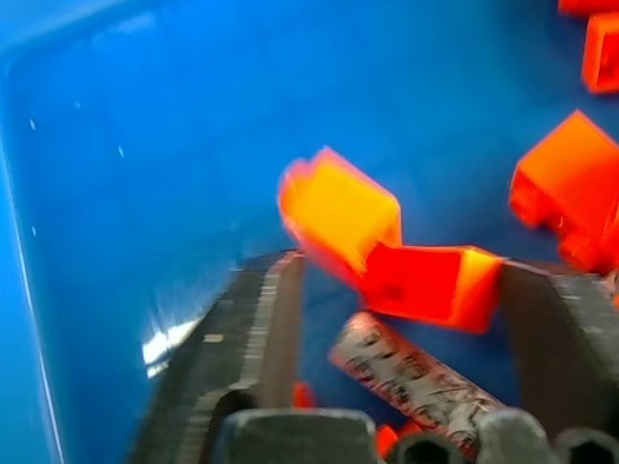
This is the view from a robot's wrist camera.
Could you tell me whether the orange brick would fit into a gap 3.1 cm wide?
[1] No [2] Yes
[2]

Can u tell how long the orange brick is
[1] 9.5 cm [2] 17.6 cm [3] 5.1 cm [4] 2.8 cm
[4]

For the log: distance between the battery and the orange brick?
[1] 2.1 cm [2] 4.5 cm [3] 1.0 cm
[1]

